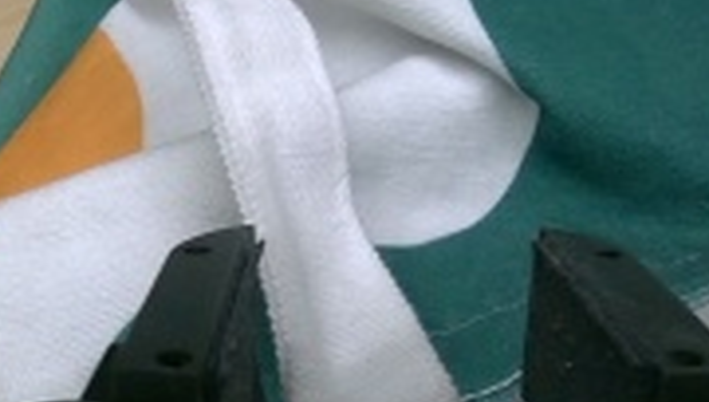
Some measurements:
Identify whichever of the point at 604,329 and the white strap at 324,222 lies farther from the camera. the white strap at 324,222
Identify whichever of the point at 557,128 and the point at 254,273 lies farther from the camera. the point at 557,128
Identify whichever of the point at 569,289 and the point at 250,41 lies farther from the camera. the point at 250,41
